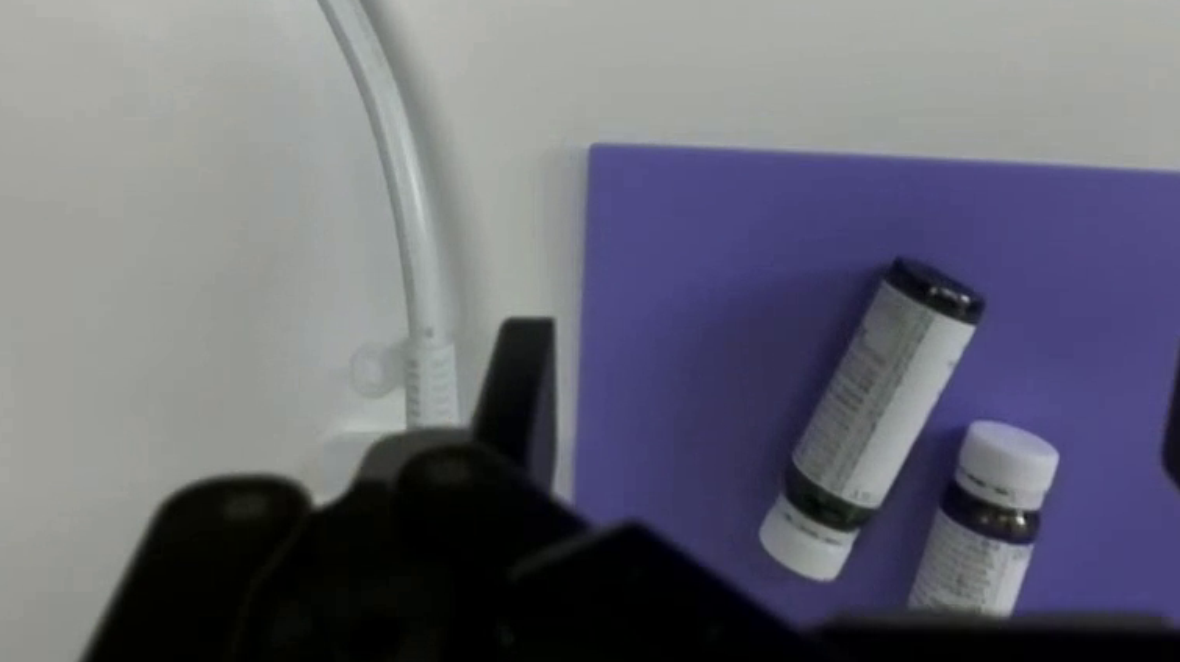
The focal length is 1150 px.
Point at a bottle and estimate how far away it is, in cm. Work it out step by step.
Position in the image: (985, 520)
Edges: (938, 509), (1035, 539)
Size in pixels = sqrt((1035 - 938)^2 + (539 - 509)^2) = 102 px
Real size ≈ 2.3 cm
Distance = focal length * real size / size in pixels = 1150 * 2.3 / 102 = 25.9 cm
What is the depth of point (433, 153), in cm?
28.1
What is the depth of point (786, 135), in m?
0.28
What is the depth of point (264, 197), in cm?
28.4
